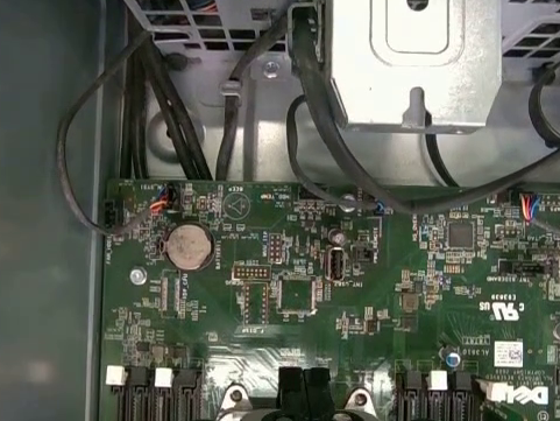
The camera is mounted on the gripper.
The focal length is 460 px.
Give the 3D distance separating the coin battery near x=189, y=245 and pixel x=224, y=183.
About 3.2 centimeters

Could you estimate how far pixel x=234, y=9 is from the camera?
About 17.8 centimeters

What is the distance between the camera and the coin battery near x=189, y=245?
About 20.4 centimeters

